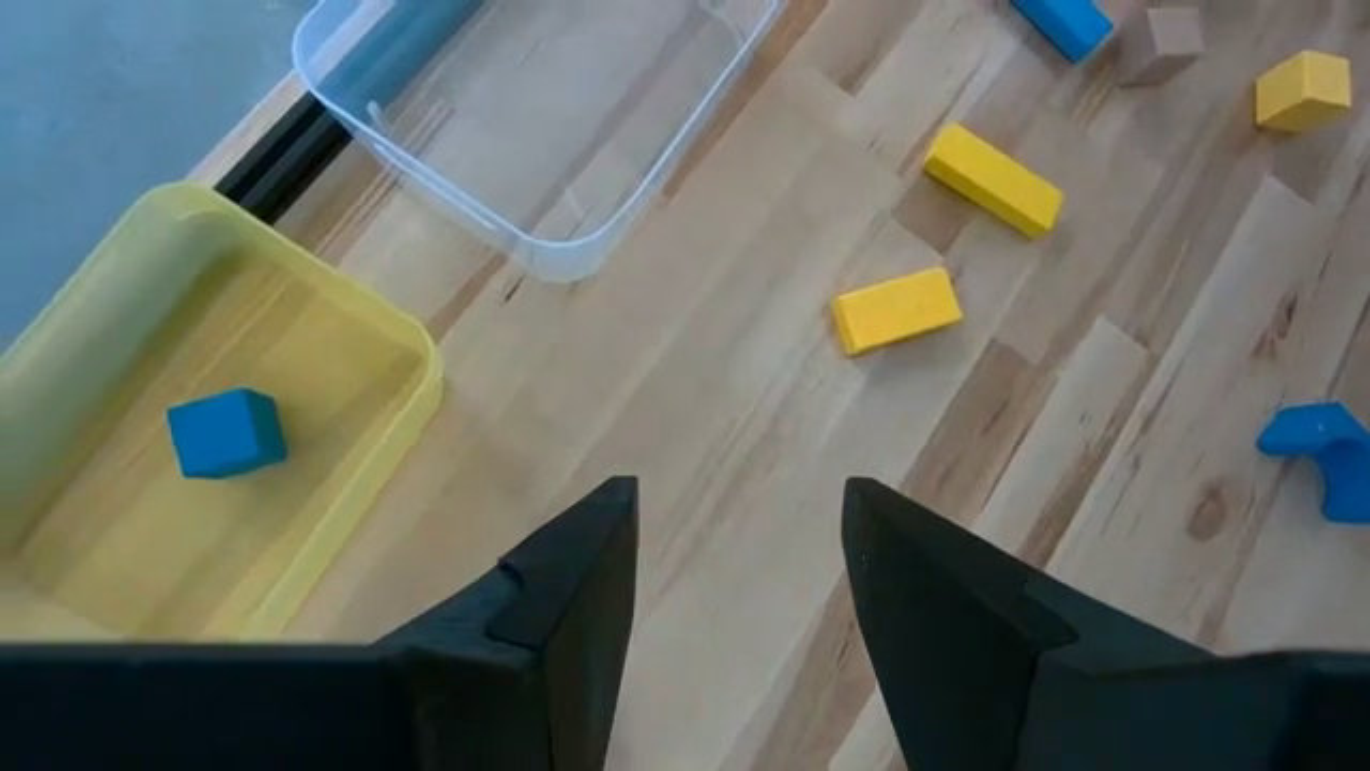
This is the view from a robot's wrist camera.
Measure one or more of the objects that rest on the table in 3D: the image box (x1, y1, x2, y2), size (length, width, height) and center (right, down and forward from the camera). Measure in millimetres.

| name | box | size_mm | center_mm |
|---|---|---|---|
| blue plastic toy | [167, 388, 287, 480] | [33, 32, 33] | [-189, 23, 292] |

